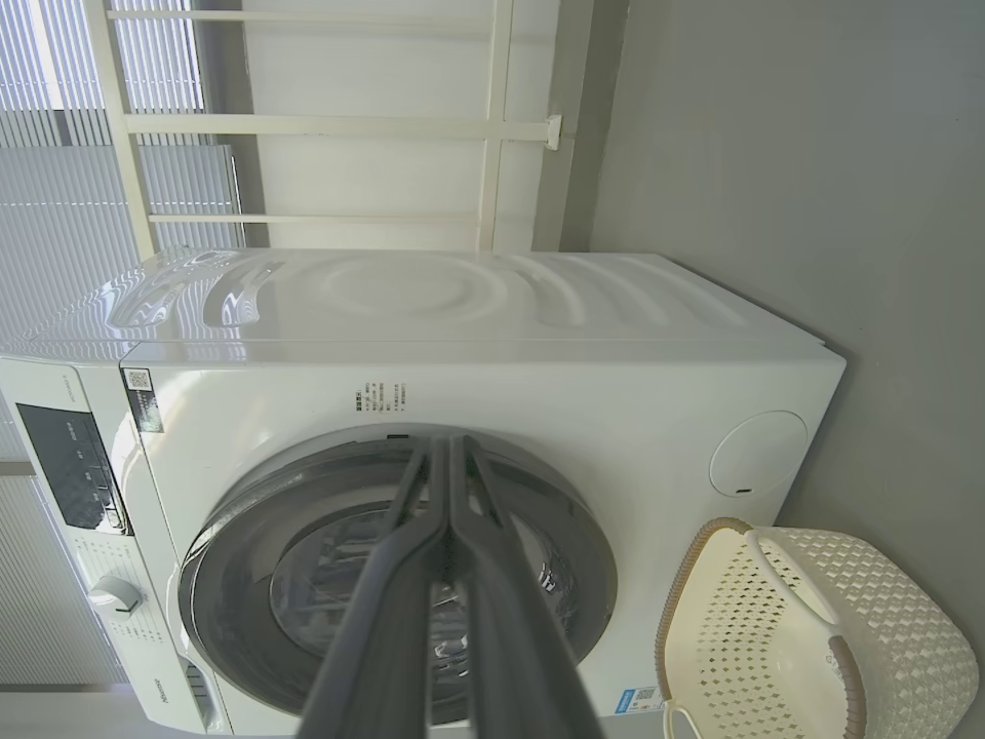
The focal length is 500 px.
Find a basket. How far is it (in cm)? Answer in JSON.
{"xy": [809, 648], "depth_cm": 53.6}
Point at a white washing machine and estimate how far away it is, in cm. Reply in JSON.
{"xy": [230, 393], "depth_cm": 42.8}
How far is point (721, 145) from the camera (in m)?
0.672
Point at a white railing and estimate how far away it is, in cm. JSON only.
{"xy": [489, 129], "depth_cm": 103.8}
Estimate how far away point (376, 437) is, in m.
0.435
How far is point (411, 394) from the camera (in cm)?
43.6
